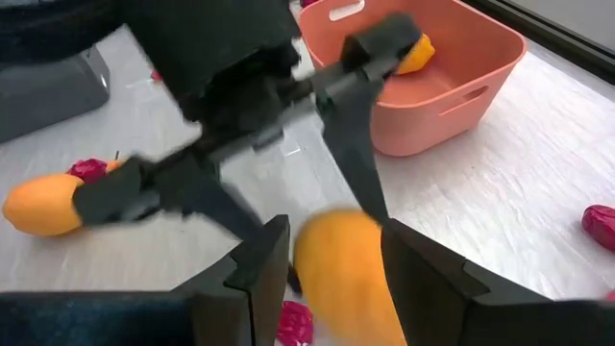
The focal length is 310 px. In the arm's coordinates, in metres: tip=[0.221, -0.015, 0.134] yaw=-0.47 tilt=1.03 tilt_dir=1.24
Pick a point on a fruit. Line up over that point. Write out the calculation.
Fruit: at (347, 269)
Spot straight below the gripper: (352, 266)
Gap right in the picture ≈ -0.003 m
Gap up in the picture ≈ -0.001 m
Picture right, in the arm's axes = (cos(yaw), sin(yaw)) = (cos(-0.47), sin(-0.47)) = (0.892, -0.453)
Picture up, in the arm's axes = (-sin(yaw), cos(yaw)) = (0.453, 0.892)
Move = gap right * picture right + gap up * picture up = -0.003 * (0.892, -0.453) + (-0.001) * (0.453, 0.892) = (-0.003, 0.000) m
New position = tip + move = (0.221, -0.015) + (-0.003, 0.000) = (0.218, -0.015) m
Distance to move = sqrt((-0.003)^2 + 0.000^2) = 0.003 m
Lined up already (within 0.02 m)? 0.003 < 0.02, so yes
